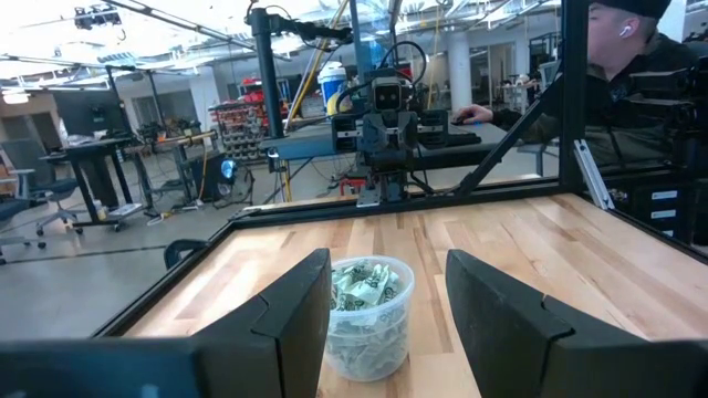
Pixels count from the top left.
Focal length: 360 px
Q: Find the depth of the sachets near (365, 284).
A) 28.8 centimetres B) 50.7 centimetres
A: A
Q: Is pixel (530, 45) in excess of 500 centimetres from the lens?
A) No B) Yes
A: A
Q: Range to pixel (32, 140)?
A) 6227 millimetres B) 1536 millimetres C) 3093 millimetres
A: C
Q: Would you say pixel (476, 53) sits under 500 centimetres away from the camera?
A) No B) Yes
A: B
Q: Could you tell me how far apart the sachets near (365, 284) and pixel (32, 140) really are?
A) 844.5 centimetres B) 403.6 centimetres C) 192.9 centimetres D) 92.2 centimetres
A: B
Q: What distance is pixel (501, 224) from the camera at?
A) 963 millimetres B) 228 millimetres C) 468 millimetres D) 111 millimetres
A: C
